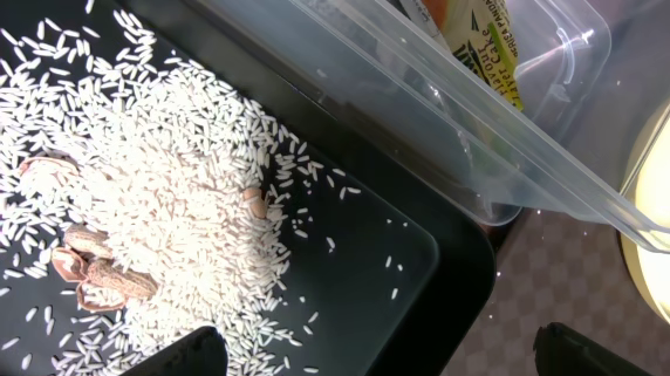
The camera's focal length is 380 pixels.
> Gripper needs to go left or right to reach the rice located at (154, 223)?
Left
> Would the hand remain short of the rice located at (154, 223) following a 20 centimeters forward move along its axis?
No
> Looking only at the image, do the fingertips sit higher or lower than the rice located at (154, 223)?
Lower
